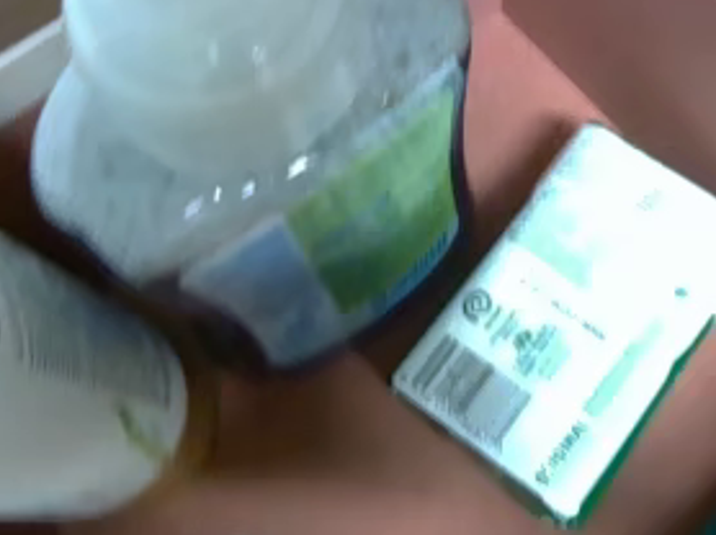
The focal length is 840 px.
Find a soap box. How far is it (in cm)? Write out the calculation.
Position in the image: (539, 369)
Endpoints: (482, 455), (689, 180)
Span in the image = √((689 − 482)² + (455 − 180)²) = 344 px
True span ≈ 8.3 cm
Distance from the camera = focal length × true span / span in the image = 840 × 8.3 / 344 = 20.3 cm
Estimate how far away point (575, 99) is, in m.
0.246
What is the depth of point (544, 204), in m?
0.205
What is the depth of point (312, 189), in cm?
13.8
